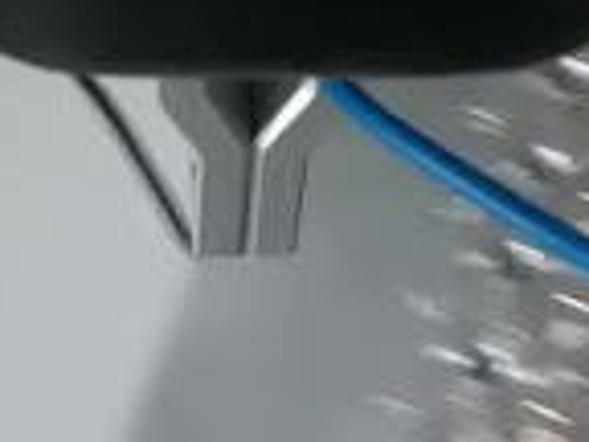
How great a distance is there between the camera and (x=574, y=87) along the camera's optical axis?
24.0 cm

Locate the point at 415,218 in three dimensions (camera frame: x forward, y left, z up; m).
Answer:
(0.236, -0.022, 0.000)

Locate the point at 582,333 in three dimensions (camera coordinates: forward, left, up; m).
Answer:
(0.216, -0.048, -0.019)

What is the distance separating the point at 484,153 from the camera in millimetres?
239

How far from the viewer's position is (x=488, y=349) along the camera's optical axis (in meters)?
0.219

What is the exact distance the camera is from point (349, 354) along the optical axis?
0.227 m

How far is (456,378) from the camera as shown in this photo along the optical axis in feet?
0.717

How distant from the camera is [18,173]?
0.912 ft

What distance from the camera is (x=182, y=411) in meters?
0.233

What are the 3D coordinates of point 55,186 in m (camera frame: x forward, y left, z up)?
(0.272, 0.053, 0.008)

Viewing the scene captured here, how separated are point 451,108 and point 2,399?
0.107 m

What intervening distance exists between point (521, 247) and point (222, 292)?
5.7 centimetres

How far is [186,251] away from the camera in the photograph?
0.821ft

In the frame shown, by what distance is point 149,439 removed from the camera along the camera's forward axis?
23.2 cm
